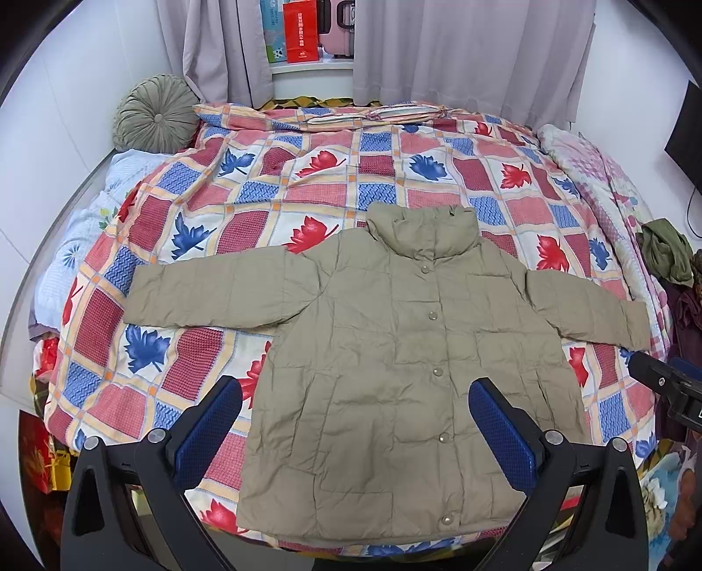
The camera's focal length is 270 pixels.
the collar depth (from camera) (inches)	20.3
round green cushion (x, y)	(155, 114)
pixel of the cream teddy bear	not in the image
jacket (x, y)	(395, 377)
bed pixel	(307, 184)
